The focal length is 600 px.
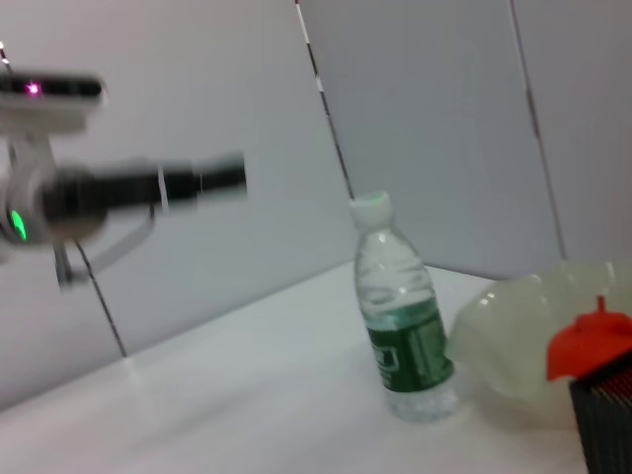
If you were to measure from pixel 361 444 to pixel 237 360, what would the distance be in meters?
0.265

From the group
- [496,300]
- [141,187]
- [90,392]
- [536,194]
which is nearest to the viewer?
[141,187]

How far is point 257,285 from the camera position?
0.903 m

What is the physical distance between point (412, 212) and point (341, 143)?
0.582ft

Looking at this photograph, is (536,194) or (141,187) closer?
(141,187)

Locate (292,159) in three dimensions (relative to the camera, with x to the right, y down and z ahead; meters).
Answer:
(-0.045, -0.119, 0.902)

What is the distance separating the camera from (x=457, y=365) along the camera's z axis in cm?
54.1

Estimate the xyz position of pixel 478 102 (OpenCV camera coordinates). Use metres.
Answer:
(0.164, -0.144, 0.634)

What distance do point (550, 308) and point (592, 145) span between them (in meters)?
0.148

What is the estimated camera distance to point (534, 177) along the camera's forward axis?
0.602 meters

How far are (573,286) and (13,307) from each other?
26.15 inches

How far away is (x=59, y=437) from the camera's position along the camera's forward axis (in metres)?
0.635

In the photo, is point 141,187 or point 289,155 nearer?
point 141,187

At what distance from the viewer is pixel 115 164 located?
801mm

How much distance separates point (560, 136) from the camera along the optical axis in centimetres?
55.7

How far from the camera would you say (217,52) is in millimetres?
838

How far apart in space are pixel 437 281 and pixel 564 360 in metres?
0.346

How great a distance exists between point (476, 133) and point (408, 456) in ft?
1.193

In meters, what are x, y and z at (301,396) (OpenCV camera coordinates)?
(-0.020, 0.150, 0.568)

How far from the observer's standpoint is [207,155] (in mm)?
850

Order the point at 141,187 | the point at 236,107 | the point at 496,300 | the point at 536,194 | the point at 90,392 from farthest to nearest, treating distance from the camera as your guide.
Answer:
the point at 236,107 → the point at 90,392 → the point at 536,194 → the point at 496,300 → the point at 141,187

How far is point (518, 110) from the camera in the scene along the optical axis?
58.8 centimetres

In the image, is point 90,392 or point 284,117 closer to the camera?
point 90,392
